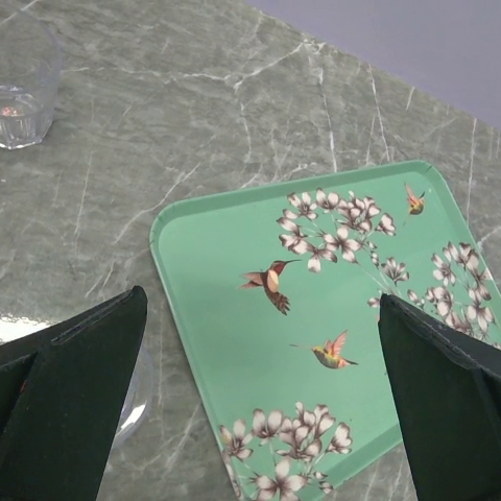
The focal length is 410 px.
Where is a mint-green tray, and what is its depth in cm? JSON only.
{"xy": [195, 313], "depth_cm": 38.8}
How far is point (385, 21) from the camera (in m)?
0.589
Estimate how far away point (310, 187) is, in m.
0.499
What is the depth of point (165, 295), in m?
0.384
